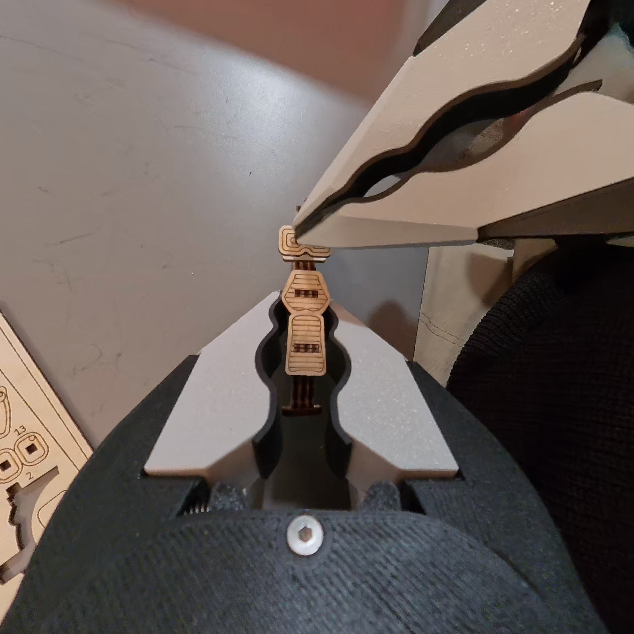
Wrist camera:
### How far is the slim wooden assembly seen at (304, 342) away from the spot at (68, 416) in mm? A rough figure will do.
103

### How far is the spot at (223, 300) away from the spot at (344, 435) in mm? A rough figure will do.
103

### How far is the spot at (215, 287) away from the spot at (73, 252) in mm? A rough figure will do.
66

### How far is the spot at (155, 166) away from the spot at (411, 283) in mm? A rough figure will do.
152

